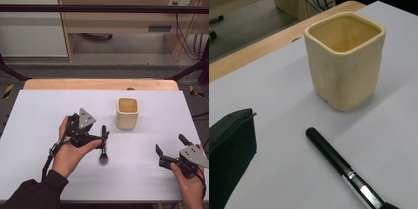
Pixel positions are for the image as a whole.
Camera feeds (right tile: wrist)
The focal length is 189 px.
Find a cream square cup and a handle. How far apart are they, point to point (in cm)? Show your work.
Cream square cup: at (346, 61), depth ≈ 20.5 cm
Handle: at (328, 152), depth ≈ 23.0 cm
Difference in the image plane ≈ 10.7 cm
Depth difference = 23.0 − 20.5 = 2.5 cm
Total distance = √(difference in the image plane² + depth difference²) = √(10.7² + 2.5²) = 11.0 cm
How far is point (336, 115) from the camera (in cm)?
28.2
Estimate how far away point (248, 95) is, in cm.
32.4
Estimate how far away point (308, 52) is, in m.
0.245
